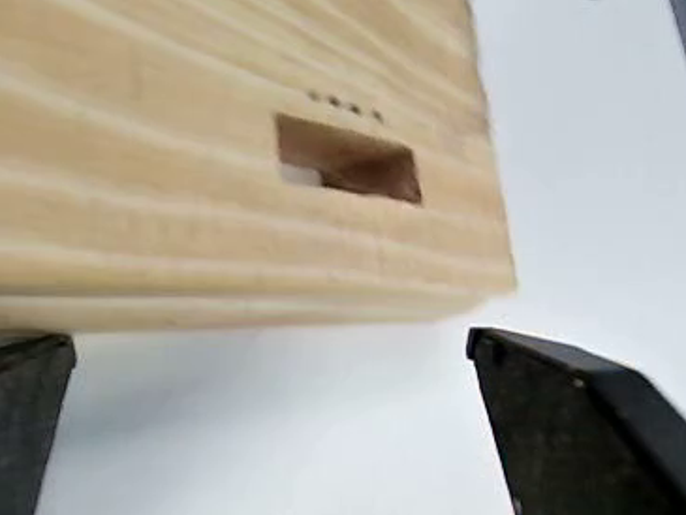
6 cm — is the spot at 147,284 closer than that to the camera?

No.

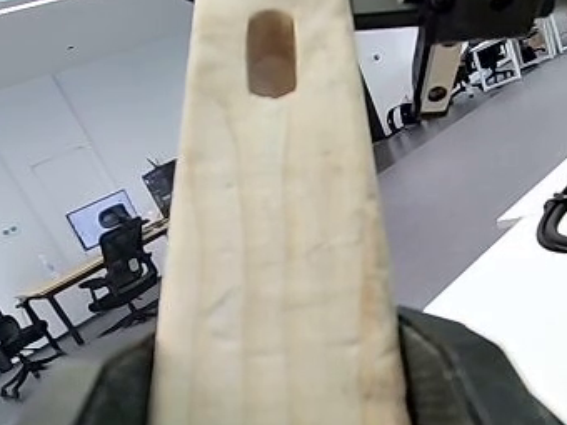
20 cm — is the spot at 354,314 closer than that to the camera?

Yes.

